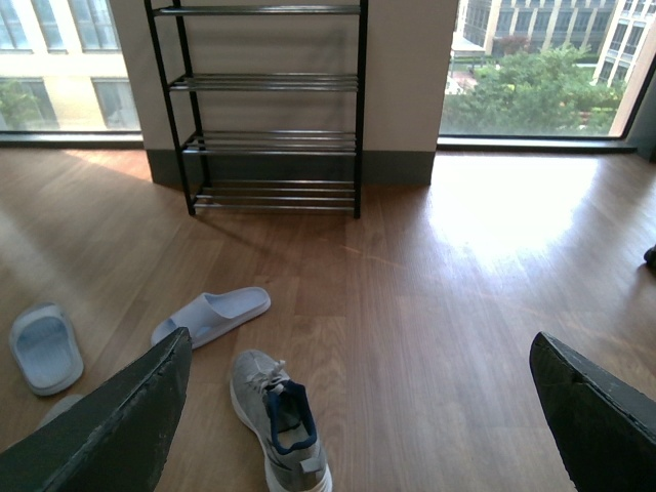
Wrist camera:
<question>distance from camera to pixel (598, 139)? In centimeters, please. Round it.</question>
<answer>That's 172 centimeters.</answer>
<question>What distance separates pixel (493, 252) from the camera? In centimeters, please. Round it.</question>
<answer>That's 105 centimeters.</answer>
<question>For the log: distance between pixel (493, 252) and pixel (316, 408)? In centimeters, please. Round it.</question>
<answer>Roughly 64 centimeters.</answer>
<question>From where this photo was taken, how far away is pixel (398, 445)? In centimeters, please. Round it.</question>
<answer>Roughly 62 centimeters from the viewpoint.</answer>
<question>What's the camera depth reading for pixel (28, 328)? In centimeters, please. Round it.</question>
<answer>Around 78 centimeters.</answer>
